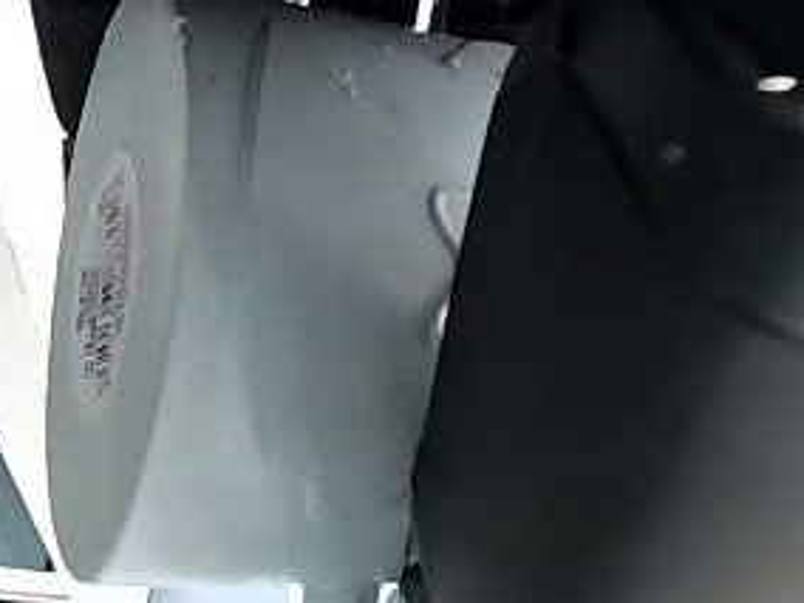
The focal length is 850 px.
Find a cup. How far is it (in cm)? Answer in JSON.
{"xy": [261, 290], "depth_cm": 7.3}
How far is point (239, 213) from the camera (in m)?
0.07
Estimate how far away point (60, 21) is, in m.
0.10
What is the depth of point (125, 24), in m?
0.09
